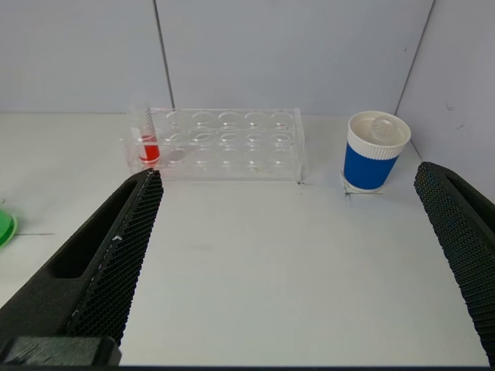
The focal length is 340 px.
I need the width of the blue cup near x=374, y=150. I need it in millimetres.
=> Approximately 65 mm.
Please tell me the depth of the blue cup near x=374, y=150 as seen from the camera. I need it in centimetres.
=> Roughly 40 cm from the viewpoint.
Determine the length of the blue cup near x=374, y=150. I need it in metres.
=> Around 0.11 m long.
